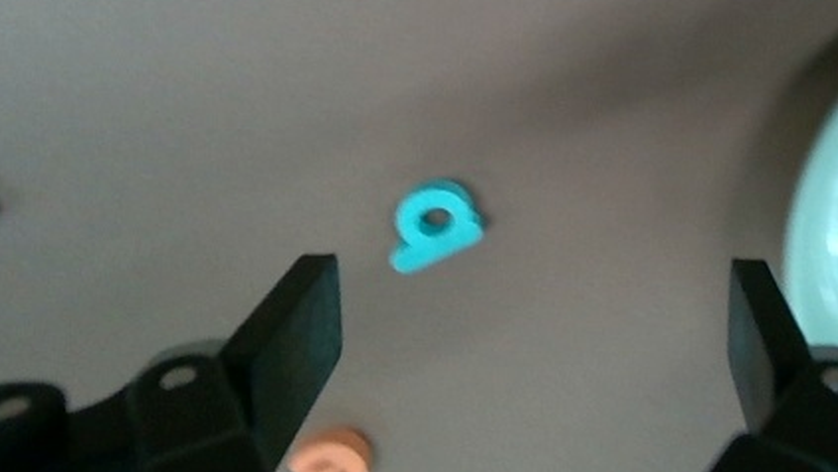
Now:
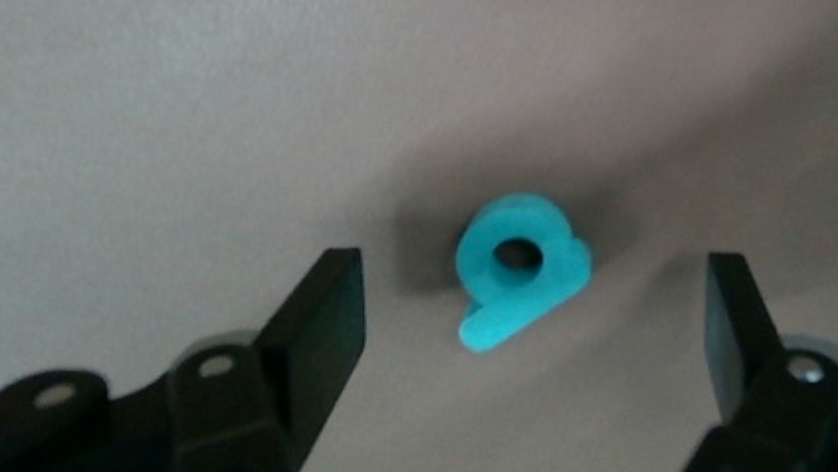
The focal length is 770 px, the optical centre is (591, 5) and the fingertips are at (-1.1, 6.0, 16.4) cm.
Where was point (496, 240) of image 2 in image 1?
[423, 208]
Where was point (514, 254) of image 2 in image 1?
[434, 216]
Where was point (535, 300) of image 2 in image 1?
[446, 246]
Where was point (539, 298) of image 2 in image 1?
[449, 245]
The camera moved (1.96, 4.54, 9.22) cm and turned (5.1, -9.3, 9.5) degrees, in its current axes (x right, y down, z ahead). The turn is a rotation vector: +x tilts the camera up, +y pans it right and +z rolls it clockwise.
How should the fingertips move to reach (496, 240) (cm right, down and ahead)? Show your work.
Match in image 1: (423, 208)
Lens distortion: small
Corrected for the turn = (423, 208) rotated by (-5.1, 9.3, -9.5) degrees = (589, 294)
Parallax in x = 589 - 496 = 93 px
Pixels from centre = 589 - 591 = -2 px
Depth = (focal length * move right - pixels from centre * move ahead) / parallax = (770 * 1.96 - (-2) * 9.22) / 93 = (1509.2 - (-18.44)) / 93 = 1527.64 / 93 = 16.4 cm
Right of the camera = (x - centre x) * depth / focal length = (496 - 591) * 16.4 / 770 = -2.0 cm
Down from the camera = (y - centre y) * depth / focal length = (240 - 5) * 16.4 / 770 = 5.0 cm
From the fingertips = (right, down, depth) - fingertips = (-2.0, 5.0, 16.4) - (-1.1, 6.0, 16.4) = (-0.9, -1.0, 0.0) cm
Between the fingers? yes
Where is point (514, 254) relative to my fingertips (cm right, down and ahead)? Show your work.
Match in image 1: (434, 216)
Lens distortion: small
Corrected for the turn = (434, 216) rotated by (-5.1, 9.3, -9.5) degrees = (601, 301)
Parallax in x = 601 - 514 = 87 px
Pixels from centre = 601 - 591 = 10 px
Depth = (focal length * move right - pixels from centre * move ahead) / parallax = (770 * 1.96 - 10 * 9.22) / 87 = (1509.2 - 92.2) / 87 = 1417 / 87 = 16.3 cm
Right of the camera = (x - centre x) * depth / focal length = (514 - 591) * 16.3 / 770 = -1.6 cm
Down from the camera = (y - centre y) * depth / focal length = (254 - 5) * 16.3 / 770 = 5.3 cm
From the fingertips = (right, down, depth) - fingertips = (-1.6, 5.3, 16.3) - (-1.1, 6.0, 16.4) = (-0.5, -0.7, -0.1) cm
Between the fingers? yes
